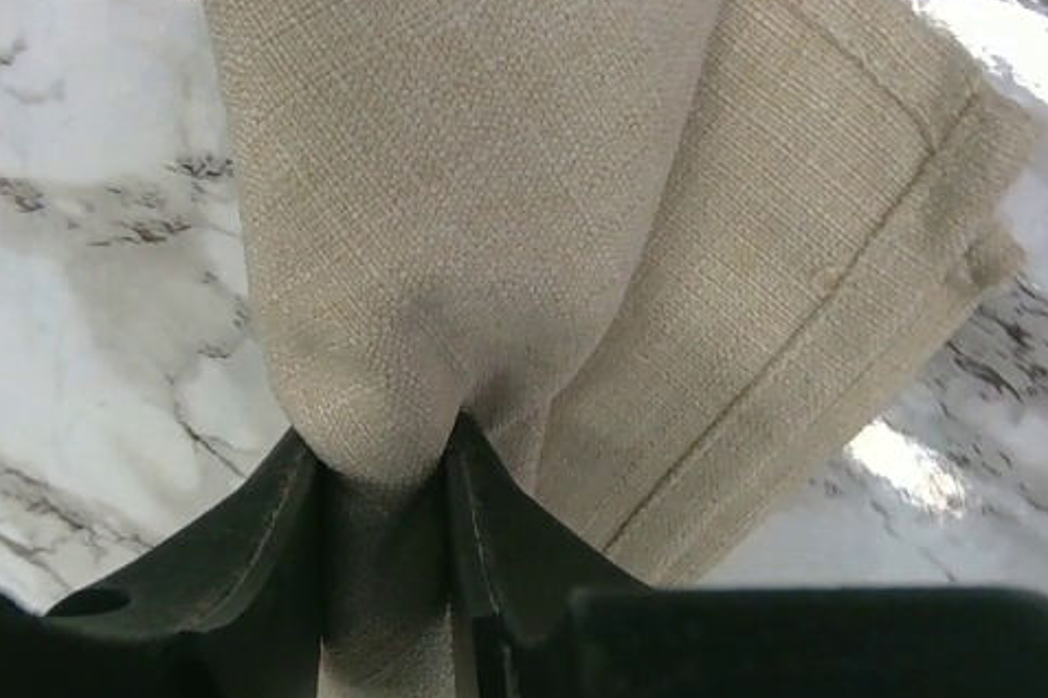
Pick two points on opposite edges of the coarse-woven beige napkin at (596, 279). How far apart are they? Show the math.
Physical size ≈ 10.3 cm
Opposite edges: (257, 325), (995, 227)
Size in the image = sqrt((995 - 257)^2 + (325 - 227)^2) = 744 px
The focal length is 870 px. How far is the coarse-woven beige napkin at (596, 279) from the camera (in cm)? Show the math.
Depth = focal length * physical size / size in the image = 870 * 10.3 / 744 = 12.0 cm
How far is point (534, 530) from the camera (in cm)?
9.4
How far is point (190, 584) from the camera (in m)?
0.079
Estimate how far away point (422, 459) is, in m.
0.119
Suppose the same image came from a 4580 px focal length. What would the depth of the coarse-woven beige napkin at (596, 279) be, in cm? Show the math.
Depth = focal length * physical size / size in the image = 4580 * 10.3 / 744 = 63.4 cm
